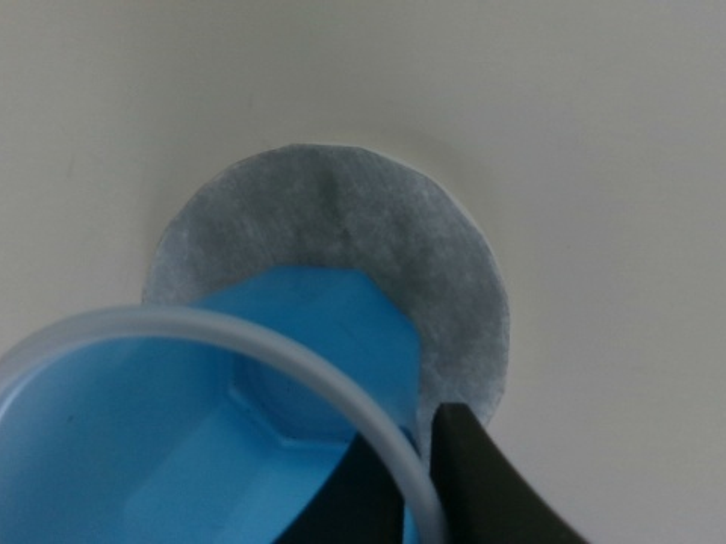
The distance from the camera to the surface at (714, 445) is 151 millimeters.
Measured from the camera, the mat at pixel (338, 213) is 152 millimeters away.
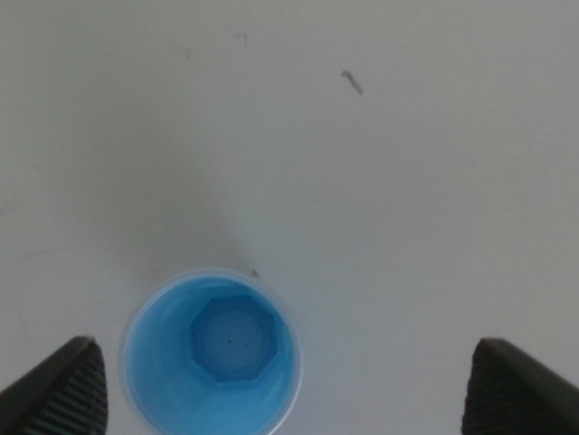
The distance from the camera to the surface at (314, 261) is 319 millimeters.
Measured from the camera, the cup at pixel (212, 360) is 315 millimeters away.
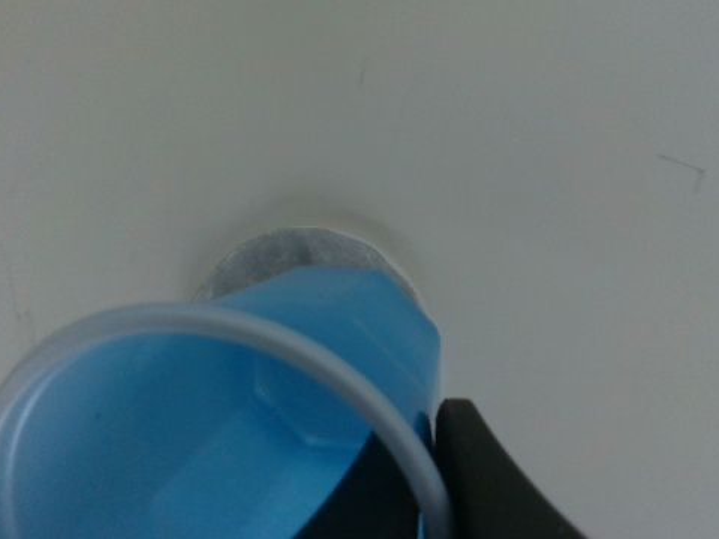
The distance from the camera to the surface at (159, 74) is 239 millimeters.
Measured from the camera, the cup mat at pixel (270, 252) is 230 millimeters away.
